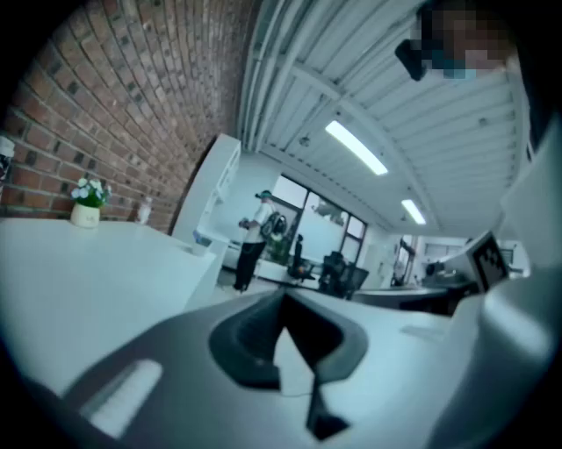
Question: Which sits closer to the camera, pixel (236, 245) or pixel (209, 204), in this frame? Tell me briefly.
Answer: Pixel (209, 204) is closer.

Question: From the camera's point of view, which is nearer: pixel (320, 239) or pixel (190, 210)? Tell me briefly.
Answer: Pixel (190, 210) is in front.

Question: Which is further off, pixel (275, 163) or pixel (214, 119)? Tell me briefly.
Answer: Pixel (275, 163) is farther.

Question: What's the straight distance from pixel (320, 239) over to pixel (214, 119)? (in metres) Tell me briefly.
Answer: Best guess: 3.55 meters.

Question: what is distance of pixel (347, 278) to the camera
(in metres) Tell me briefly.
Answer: Close to 2.03 meters.

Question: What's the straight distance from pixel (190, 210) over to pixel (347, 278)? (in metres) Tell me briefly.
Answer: Straight line: 2.46 meters.

